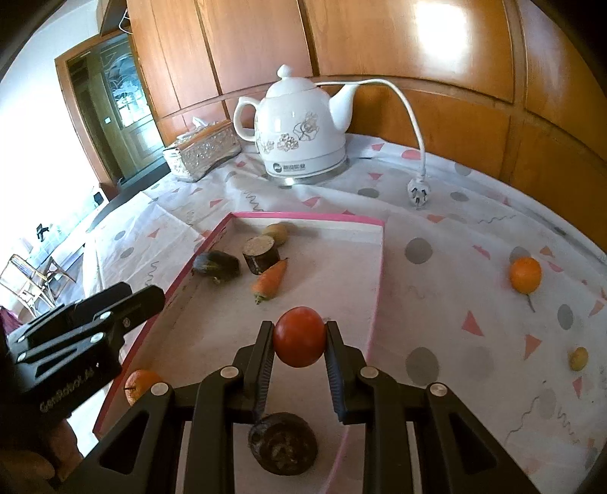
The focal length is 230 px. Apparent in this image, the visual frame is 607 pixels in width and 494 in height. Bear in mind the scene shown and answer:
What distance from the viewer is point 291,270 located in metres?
0.229

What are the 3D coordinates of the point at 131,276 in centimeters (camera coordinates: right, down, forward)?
(-24.5, 1.8, 28.0)

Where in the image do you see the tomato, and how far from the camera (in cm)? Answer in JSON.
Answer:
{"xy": [300, 336], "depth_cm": 9.9}

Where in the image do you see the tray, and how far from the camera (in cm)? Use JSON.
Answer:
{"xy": [208, 342], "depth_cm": 18.8}

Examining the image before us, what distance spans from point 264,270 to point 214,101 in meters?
0.709

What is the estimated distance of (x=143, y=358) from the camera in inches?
6.65

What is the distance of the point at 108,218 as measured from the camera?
48.1 centimetres

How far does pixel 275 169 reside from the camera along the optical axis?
356 mm

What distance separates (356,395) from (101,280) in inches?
16.41

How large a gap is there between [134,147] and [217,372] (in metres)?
4.212

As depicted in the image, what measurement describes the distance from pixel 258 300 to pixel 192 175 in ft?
1.348

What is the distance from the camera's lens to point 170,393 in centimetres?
6.1

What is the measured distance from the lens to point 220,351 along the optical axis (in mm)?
180

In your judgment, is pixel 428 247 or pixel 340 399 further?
pixel 428 247

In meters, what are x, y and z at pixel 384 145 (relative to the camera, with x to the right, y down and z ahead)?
(0.149, -0.204, 0.345)

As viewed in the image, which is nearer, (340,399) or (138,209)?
(340,399)

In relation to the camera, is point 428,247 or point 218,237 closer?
point 428,247

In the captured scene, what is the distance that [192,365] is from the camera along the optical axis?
17.3cm

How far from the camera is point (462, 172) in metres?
0.273
